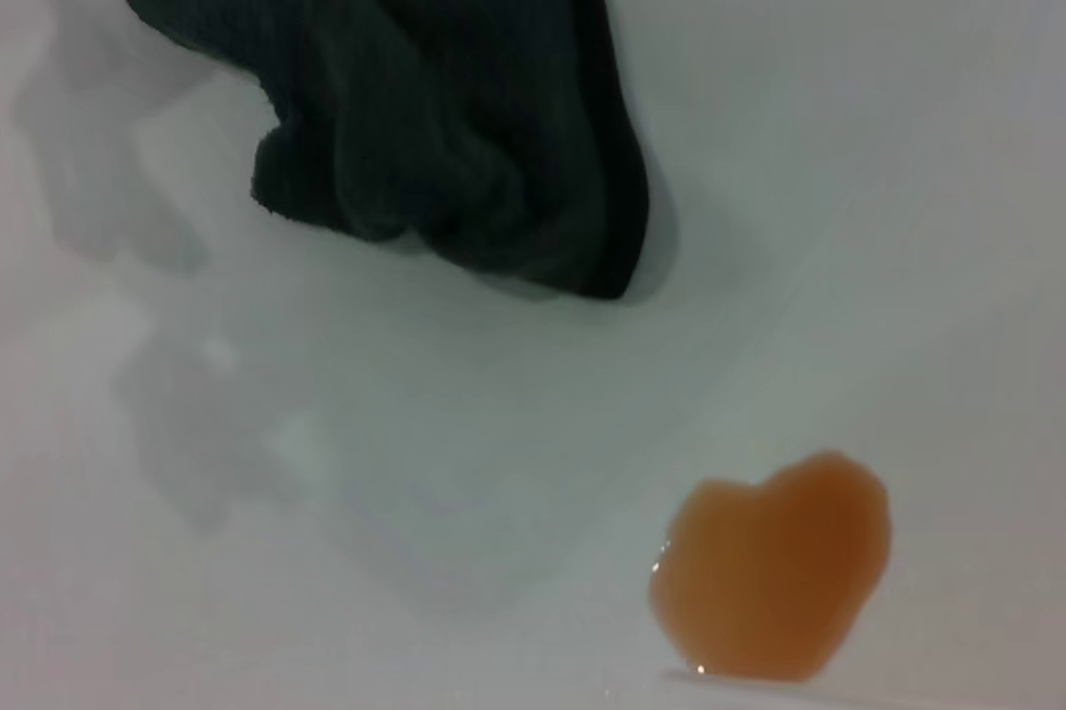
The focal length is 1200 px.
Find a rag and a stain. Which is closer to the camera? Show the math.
Rag: pixel (438, 80), depth ≈ 25.6 cm
Stain: pixel (778, 557), depth ≈ 22.7 cm
Compare the depths: 22.7 < 25.6
Closer to the camera: stain
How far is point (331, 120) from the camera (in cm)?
25.7
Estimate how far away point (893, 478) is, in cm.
22.9
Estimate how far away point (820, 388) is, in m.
0.24
